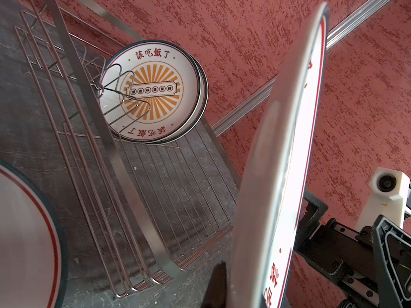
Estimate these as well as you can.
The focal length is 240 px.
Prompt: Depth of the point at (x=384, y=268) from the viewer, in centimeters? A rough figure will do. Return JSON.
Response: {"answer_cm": 17}

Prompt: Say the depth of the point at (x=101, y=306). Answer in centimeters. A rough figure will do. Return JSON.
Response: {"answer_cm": 27}

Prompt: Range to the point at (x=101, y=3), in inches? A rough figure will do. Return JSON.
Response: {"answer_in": 20}

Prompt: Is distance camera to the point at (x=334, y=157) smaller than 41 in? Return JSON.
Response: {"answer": true}

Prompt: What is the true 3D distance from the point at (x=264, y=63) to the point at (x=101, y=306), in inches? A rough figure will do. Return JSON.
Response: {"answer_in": 30}

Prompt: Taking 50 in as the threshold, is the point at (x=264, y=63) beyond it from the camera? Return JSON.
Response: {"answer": false}

